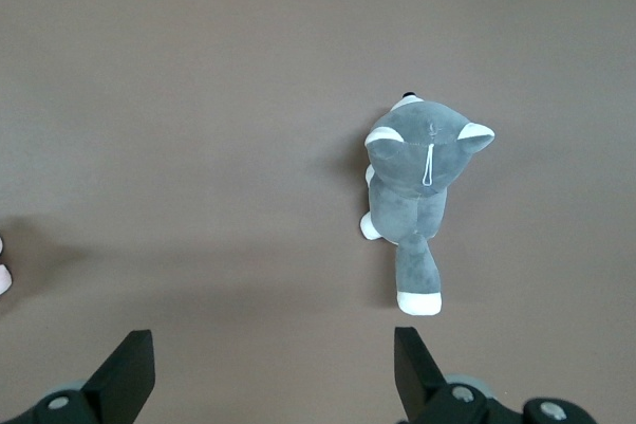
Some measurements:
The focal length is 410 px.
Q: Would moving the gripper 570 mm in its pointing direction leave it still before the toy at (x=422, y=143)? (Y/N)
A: N
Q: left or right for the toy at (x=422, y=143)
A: right
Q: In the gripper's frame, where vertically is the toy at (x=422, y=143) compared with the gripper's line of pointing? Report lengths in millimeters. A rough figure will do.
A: up by 74
